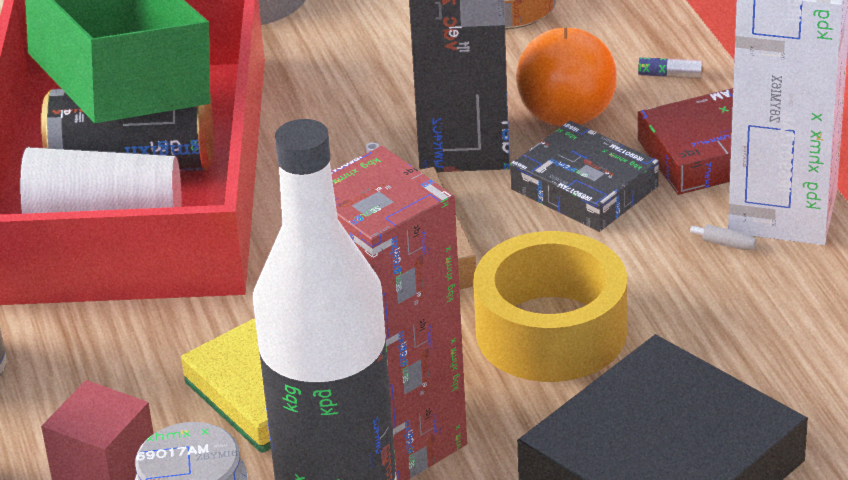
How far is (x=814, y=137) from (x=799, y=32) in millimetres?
86

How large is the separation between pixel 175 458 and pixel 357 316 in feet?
0.460

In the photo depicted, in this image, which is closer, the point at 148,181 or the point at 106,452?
the point at 106,452

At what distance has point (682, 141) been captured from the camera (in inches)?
69.48

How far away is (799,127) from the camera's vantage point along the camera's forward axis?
5.404 feet

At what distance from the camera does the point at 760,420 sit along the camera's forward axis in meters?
1.506

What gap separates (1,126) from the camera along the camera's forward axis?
5.933 ft

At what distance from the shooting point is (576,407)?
152.4cm

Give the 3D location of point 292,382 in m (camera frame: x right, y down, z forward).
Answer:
(-0.077, 0.084, 1.393)

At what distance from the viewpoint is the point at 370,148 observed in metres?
1.823

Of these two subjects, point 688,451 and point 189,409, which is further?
point 189,409

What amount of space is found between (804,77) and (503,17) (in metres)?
0.227

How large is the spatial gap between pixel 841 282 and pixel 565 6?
413 millimetres

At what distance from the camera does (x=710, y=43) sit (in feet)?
6.286

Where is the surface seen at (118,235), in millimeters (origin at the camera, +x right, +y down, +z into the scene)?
(-214, -3, 1658)

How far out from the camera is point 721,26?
7.264 ft

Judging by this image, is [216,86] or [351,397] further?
[216,86]

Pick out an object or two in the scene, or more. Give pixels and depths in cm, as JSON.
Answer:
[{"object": "battery", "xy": [670, 67], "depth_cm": 187.2}, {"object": "bin", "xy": [122, 60], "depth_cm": 170.7}]
